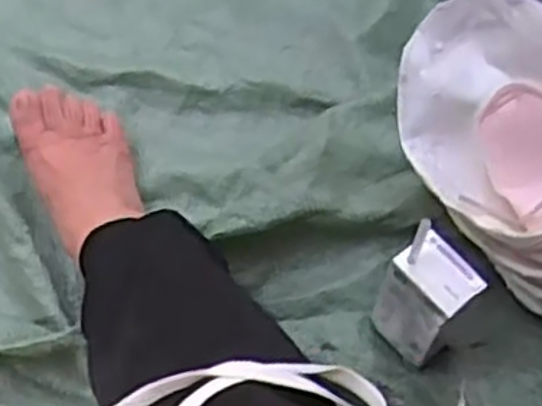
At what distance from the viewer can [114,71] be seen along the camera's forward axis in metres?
0.809

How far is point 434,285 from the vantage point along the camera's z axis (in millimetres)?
616

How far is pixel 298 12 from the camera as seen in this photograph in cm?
84.3

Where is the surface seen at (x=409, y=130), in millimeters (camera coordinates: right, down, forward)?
(105, -55, 694)

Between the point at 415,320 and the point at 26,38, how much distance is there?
17.02 inches

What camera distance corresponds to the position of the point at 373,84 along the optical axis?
2.606 feet

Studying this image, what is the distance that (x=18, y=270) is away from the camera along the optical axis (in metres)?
0.721

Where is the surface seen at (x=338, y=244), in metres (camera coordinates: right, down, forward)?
(0.055, 0.034, 0.739)

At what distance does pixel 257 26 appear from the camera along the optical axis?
2.756 feet

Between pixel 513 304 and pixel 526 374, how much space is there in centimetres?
5.7

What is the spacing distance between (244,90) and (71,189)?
0.191 metres

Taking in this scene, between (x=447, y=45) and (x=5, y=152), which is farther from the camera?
(x=5, y=152)

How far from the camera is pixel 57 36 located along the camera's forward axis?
834 millimetres

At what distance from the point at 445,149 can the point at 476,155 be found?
0.023 meters

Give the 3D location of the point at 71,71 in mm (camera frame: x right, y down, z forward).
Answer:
(-177, -117, 813)

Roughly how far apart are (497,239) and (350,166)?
13.9cm

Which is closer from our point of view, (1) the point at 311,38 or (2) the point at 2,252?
(2) the point at 2,252

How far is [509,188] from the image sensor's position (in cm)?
68.8

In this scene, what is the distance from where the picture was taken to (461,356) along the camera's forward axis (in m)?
0.741

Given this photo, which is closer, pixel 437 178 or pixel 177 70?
pixel 437 178

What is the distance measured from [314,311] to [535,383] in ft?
0.602
